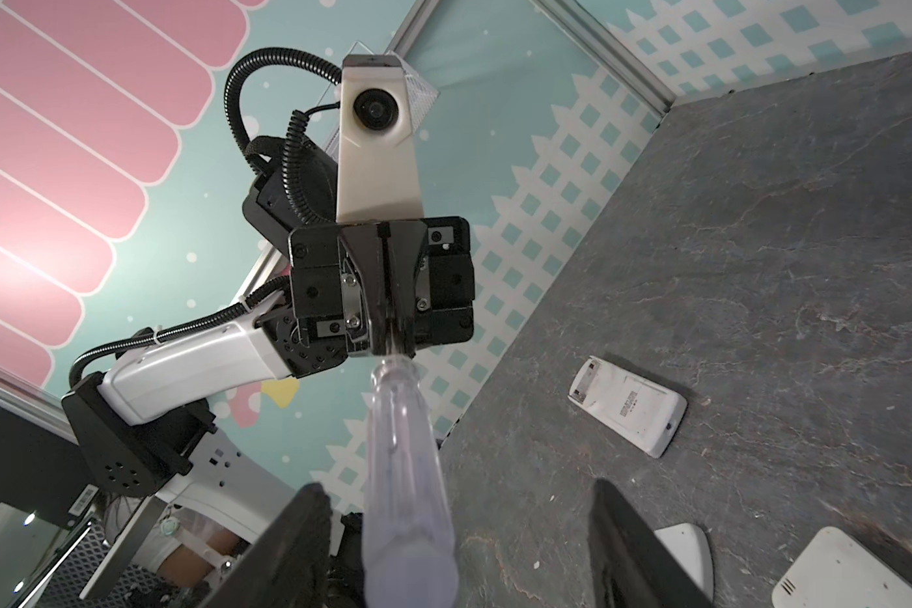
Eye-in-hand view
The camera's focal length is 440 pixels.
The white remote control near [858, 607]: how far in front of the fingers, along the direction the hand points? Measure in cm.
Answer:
5.8 cm
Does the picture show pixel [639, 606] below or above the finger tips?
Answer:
below
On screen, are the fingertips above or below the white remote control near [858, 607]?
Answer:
above
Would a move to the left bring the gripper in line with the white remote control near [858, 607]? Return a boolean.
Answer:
false
